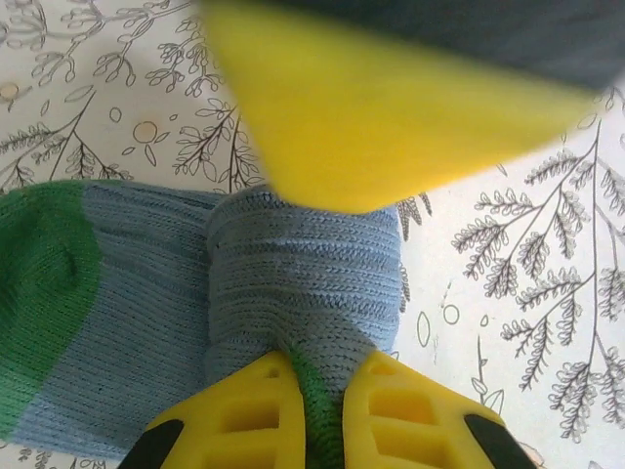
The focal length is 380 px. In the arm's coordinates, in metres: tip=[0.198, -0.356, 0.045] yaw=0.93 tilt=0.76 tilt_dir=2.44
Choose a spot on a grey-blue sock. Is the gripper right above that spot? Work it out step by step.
Grey-blue sock: pixel (293, 283)
Spot straight below the gripper: (318, 369)
Error right in the image ~ -0.007 m
Error up in the image ~ 0.020 m
Image right, in the arm's axes = (cos(yaw), sin(yaw)) = (cos(0.93), sin(0.93)) = (0.598, 0.802)
Image up, in the arm's axes = (-sin(yaw), cos(yaw)) = (-0.802, 0.598)
Move = error right * image right + error up * image up = -0.007 * (0.598, 0.802) + 0.020 * (-0.802, 0.598) = (-0.020, 0.006) m
Goal = tip + move = (0.198, -0.356) + (-0.020, 0.006) = (0.178, -0.350) m
Distance to move = sqrt((-0.020)**2 + 0.006**2) = 0.021 m
Lined up (within 0.02 m)? 0.021 >= 0.02, so no
